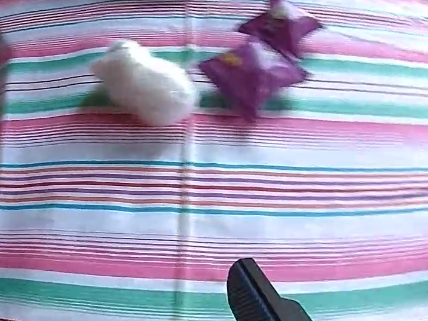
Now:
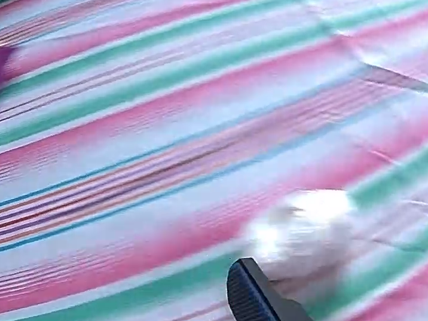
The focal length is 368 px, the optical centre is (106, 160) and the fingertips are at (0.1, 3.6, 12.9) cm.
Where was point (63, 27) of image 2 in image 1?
[346, 26]
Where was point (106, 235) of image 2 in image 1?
[405, 229]
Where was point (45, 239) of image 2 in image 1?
[356, 216]
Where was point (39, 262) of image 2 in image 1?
[351, 238]
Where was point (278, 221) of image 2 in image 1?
out of view
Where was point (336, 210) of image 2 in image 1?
out of view
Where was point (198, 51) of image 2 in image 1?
out of view
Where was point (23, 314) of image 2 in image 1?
[335, 286]
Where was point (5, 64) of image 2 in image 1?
[305, 35]
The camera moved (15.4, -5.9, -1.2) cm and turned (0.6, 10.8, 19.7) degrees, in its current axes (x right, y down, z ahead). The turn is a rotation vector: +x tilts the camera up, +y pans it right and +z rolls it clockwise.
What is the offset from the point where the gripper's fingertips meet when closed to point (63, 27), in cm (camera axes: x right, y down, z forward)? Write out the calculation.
In image 1: (346, 26)
Lens distortion: too large to triangulate
Depth by eye ≈ 31.2 cm
Right of the camera ≈ -3.8 cm
Down from the camera ≈ -11.9 cm
Offset = (right, down, depth) − fingertips = (-3.8, -11.9, 31.2) − (0.1, 3.6, 12.9) = (-3.9, -15.5, 18.3) cm
Between the fingers? no
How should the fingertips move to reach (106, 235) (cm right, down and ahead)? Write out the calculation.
In image 1: (405, 229)
Lens distortion: too large to triangulate
Depth by eye ≈ 21.1 cm
Right of the camera = (x − centre x) × depth ÷ focal length = (106 − 106) × 21.1 ÷ 368 = 0.0 cm
Down from the camera = (y − centre y) × depth ÷ focal length = (235 − 160) × 21.1 ÷ 368 = 4.3 cm
Offset = (right, down, depth) − fingertips = (0.0, 4.3, 21.1) − (0.1, 3.6, 12.9) = (-0.1, 0.7, 8.2) cm
Between the fingers? no
